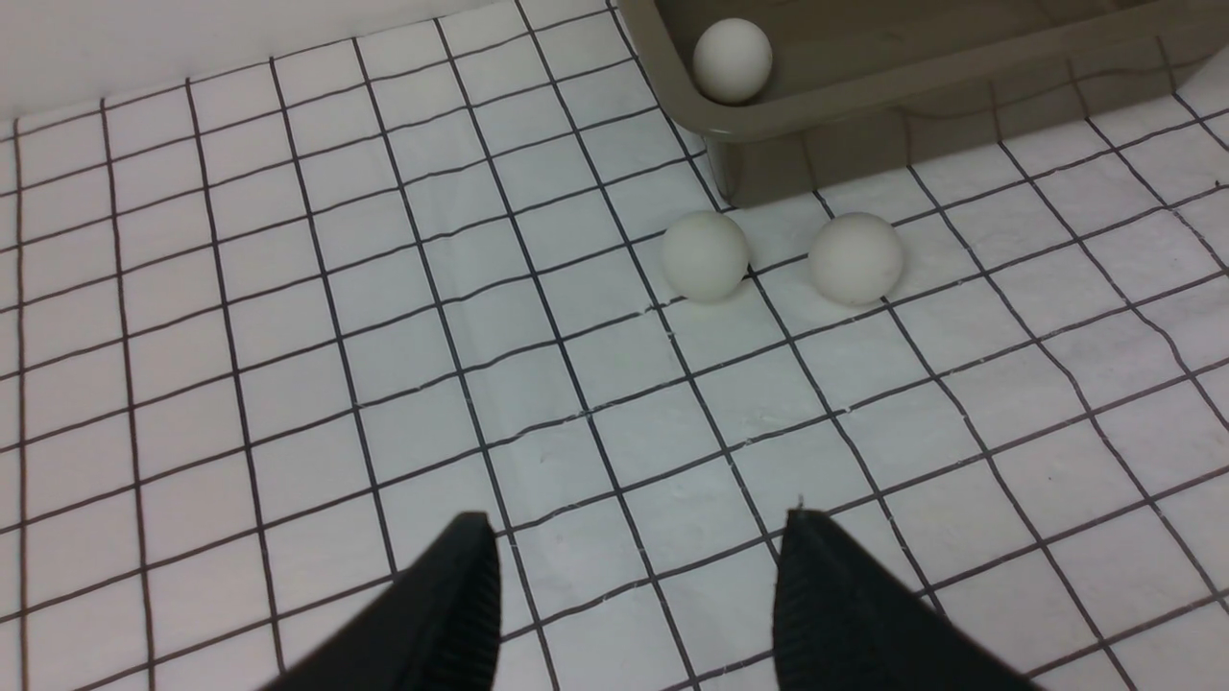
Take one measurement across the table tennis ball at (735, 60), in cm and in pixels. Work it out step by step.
Real size ~ 4.1 cm
Edges: (692, 60), (771, 60)
Size in pixels = 771 - 692 = 79 px
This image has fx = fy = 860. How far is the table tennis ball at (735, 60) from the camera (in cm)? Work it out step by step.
Distance from the camera = focal length * real size / size in pixels = 860 * 4.1 / 79 = 44.6 cm
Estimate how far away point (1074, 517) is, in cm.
34.3
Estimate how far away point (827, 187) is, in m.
0.433
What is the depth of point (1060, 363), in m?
0.377
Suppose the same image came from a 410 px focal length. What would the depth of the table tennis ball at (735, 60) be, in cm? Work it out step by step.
Distance from the camera = focal length * real size / size in pixels = 410 * 4.1 / 79 = 21.3 cm
